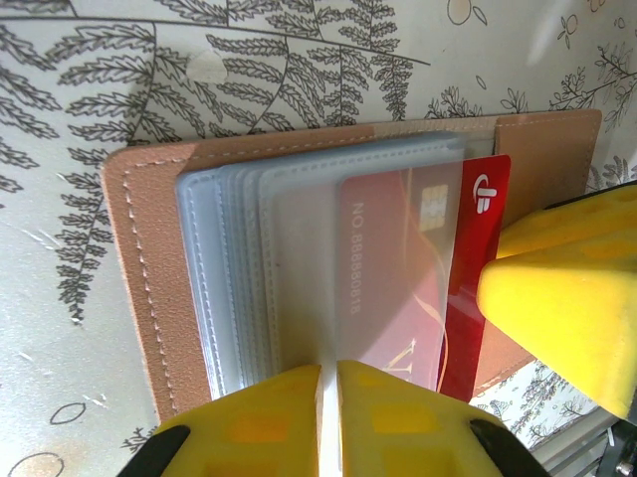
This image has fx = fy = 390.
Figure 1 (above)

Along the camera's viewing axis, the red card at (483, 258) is 108 millimetres out.
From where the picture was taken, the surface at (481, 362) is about 149 millimetres away.
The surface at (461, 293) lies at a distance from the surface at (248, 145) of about 73 millimetres.
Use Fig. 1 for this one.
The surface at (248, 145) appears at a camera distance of 80 millimetres.
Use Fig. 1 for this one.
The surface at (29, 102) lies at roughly 61 millimetres from the camera.
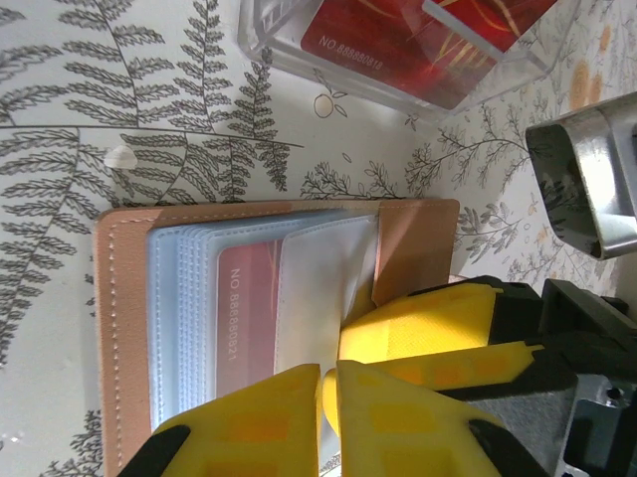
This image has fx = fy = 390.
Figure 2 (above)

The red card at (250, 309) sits 117 millimetres from the camera.
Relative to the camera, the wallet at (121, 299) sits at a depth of 97 millimetres.
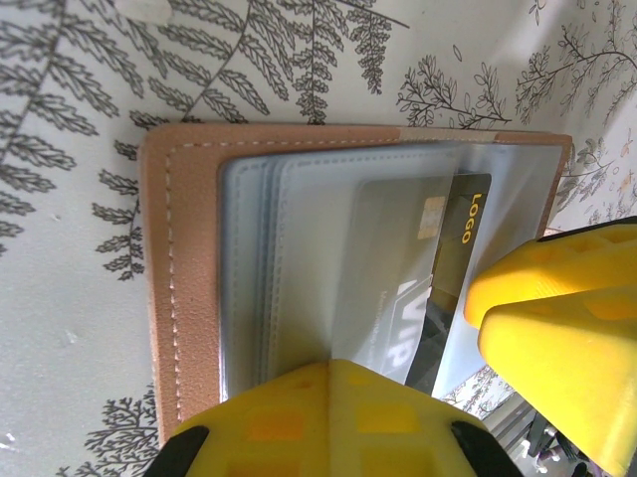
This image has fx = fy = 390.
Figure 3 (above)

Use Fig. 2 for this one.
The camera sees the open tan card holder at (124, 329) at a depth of 99 millimetres.
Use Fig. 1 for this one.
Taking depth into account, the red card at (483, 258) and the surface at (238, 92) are 77 millimetres apart.
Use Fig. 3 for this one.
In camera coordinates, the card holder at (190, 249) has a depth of 66 millimetres.
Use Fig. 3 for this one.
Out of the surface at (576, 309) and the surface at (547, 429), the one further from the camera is the surface at (547, 429).
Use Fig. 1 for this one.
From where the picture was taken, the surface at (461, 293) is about 112 millimetres away.
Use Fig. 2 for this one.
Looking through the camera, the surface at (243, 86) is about 113 millimetres away.
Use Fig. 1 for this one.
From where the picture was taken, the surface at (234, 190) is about 72 millimetres away.
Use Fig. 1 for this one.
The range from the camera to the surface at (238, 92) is 77 millimetres.
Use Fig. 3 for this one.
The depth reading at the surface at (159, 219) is 62 millimetres.
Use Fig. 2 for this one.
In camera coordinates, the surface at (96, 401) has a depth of 104 millimetres.
